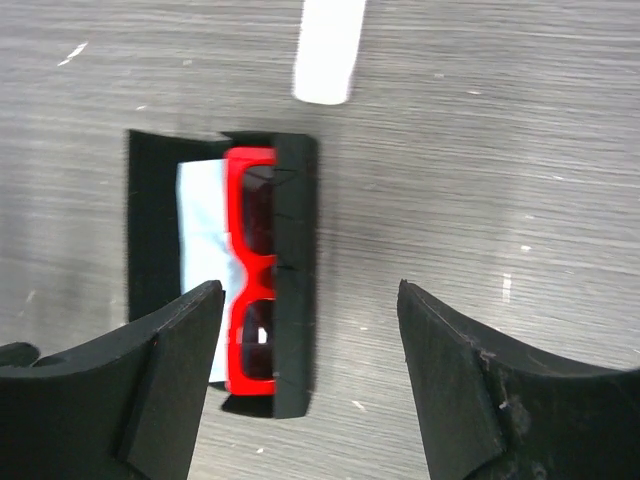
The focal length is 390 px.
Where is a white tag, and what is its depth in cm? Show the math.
Position in the image: (332, 22)
Edges: (298, 45), (357, 54)
Apparent size = √((357 − 298)² + (54 − 45)²) = 60 px
Actual size ≈ 3.2 cm
Distance = focal length × actual size ÷ apparent size = 390 × 3.2 ÷ 60 = 20.8 cm
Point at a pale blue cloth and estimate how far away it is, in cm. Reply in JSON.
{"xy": [207, 259], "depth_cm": 23.6}
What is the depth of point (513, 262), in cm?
21.9
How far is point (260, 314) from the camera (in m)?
0.219
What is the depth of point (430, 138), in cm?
22.1
